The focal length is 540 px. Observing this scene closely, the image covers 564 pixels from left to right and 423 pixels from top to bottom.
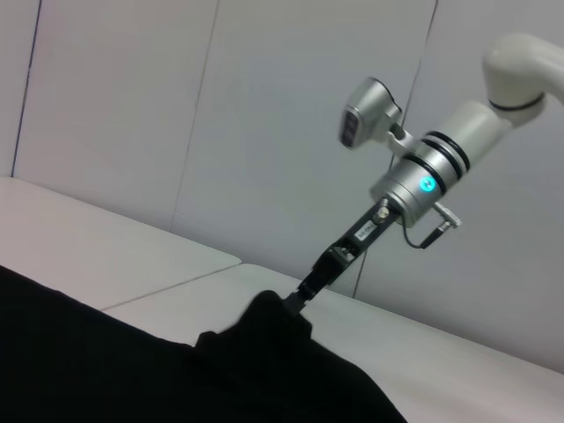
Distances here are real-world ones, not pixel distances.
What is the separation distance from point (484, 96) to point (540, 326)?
13.40 inches

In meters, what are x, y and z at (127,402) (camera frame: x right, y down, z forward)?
(-0.117, 0.148, 0.426)

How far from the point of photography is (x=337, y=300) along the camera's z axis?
0.83m

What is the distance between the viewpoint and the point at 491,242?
2.591 ft

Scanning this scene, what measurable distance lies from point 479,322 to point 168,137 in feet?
1.93

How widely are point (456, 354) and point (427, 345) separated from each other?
0.04m

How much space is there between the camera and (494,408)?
1.928 feet

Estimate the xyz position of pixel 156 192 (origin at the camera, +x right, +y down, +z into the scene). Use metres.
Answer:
(-0.213, -0.038, 0.956)

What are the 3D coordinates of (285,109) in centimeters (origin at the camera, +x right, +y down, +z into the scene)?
(1.6, -16.9, 86.9)

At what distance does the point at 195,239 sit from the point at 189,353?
1.414ft

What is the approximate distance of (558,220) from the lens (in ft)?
2.49

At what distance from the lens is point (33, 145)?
1.02 meters

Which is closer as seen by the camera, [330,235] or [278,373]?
[278,373]

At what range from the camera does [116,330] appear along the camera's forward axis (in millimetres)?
546

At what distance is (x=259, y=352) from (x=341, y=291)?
1.158 feet

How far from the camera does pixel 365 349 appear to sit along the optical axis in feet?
2.16

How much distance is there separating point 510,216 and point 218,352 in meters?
0.48

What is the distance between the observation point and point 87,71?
971mm

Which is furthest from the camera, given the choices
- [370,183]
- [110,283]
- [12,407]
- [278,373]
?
[370,183]

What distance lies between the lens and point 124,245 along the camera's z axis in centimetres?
82.1

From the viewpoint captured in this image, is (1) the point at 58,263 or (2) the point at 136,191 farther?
(2) the point at 136,191

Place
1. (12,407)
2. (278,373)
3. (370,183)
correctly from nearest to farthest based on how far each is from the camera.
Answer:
(12,407), (278,373), (370,183)
